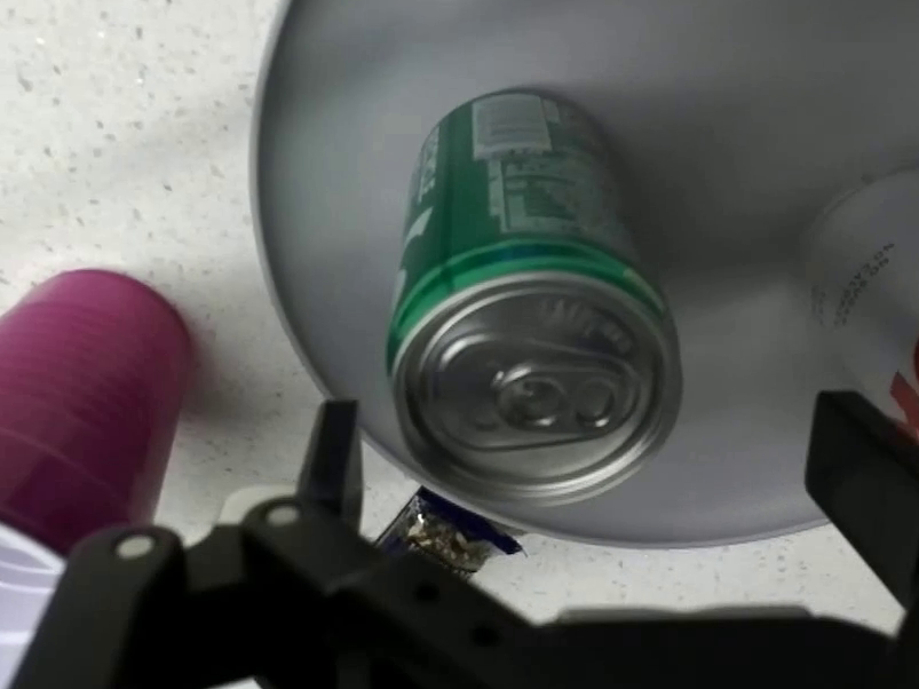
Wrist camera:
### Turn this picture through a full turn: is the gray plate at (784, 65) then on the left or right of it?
right

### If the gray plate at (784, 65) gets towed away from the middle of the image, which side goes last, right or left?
left

